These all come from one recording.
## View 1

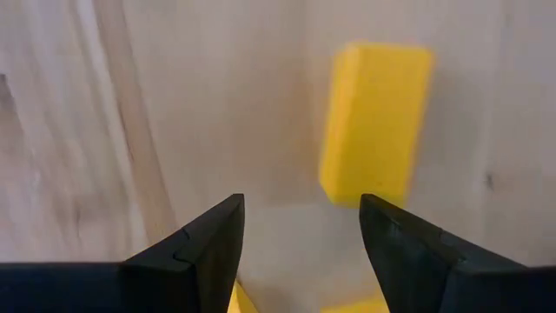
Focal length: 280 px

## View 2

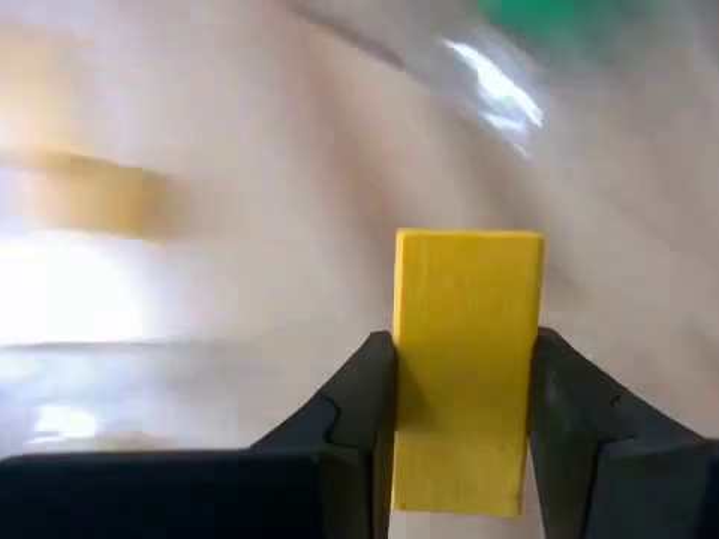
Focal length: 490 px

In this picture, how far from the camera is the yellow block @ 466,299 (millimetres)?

Approx. 90 mm.

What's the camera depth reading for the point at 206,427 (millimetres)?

Approx. 251 mm.

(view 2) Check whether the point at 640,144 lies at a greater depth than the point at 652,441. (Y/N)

Y.

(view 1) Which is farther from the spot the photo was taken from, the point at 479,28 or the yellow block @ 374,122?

The point at 479,28.

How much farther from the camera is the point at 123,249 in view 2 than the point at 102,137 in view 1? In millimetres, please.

145 mm.

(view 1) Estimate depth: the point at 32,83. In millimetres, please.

Approx. 121 mm.

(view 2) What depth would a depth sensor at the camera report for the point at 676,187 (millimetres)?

Approx. 176 mm.

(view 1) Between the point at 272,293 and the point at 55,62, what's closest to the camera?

The point at 55,62.

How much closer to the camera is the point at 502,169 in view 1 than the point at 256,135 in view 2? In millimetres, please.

99 mm.

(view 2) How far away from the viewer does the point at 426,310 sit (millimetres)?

Approx. 92 mm.

